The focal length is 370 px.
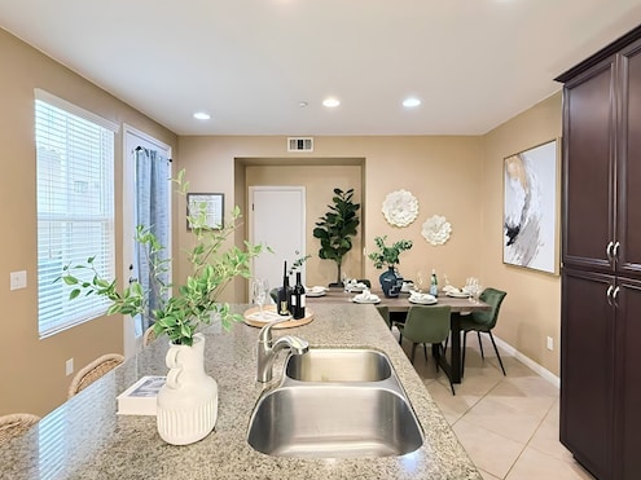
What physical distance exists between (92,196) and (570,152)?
11.7 feet

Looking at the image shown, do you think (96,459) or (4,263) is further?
(4,263)

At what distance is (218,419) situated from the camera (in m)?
1.06

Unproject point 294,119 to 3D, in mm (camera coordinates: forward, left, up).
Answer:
(4125, 291, 1372)

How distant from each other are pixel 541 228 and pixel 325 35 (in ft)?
8.88

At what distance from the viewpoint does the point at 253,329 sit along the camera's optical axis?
6.37 ft

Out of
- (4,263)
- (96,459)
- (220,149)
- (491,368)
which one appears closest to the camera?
(96,459)

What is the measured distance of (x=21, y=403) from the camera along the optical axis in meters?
2.39

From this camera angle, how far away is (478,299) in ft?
12.0

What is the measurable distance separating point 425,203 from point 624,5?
122 inches

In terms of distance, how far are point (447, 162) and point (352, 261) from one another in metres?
1.99

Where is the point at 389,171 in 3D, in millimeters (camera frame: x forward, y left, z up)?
(4891, -917, 927)

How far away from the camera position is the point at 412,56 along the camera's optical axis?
249 cm

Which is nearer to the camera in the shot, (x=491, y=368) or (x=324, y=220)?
(x=491, y=368)

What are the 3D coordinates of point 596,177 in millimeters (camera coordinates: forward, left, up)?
(1960, -1475, 337)

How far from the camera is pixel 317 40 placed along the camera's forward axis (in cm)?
228

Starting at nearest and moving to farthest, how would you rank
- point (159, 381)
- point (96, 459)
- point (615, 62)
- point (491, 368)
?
1. point (96, 459)
2. point (159, 381)
3. point (615, 62)
4. point (491, 368)

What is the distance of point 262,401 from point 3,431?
0.73 meters

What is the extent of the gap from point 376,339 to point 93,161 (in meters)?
2.84

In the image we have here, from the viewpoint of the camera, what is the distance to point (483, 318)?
3.65 meters

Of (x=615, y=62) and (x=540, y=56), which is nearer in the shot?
(x=615, y=62)

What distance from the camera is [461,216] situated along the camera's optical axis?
16.1ft

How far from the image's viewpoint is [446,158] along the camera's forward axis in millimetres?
4870
